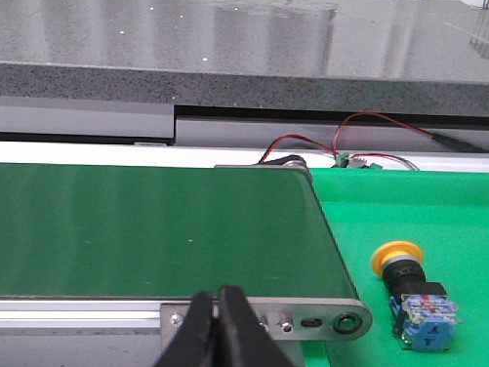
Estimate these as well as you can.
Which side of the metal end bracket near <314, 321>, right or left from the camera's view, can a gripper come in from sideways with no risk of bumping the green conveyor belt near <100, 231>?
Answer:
right
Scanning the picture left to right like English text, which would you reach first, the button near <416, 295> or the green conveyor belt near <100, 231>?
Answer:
the green conveyor belt
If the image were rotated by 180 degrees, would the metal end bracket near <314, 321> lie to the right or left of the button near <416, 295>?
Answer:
right
